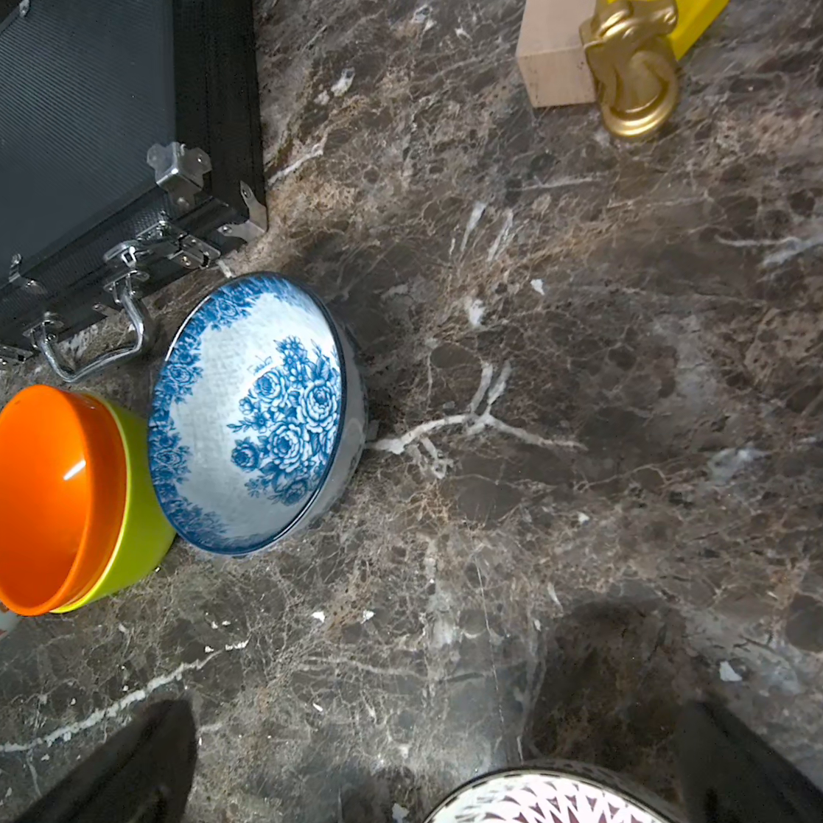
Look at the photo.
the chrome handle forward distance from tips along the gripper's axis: 25.8 centimetres
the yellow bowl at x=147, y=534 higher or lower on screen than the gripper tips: higher
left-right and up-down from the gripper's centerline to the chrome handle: 19.8 centimetres to the left and 2.6 centimetres up
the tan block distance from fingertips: 23.1 centimetres
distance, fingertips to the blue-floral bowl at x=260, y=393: 20.6 centimetres
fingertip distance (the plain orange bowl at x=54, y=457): 28.8 centimetres
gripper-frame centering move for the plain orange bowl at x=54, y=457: 21.6 centimetres to the left and 4.8 centimetres down
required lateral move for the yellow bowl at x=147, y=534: left
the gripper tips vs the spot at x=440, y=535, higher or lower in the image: lower
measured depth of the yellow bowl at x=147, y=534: 26.3 centimetres
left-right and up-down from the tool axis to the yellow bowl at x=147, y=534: 15.0 centimetres to the left and 7.2 centimetres down
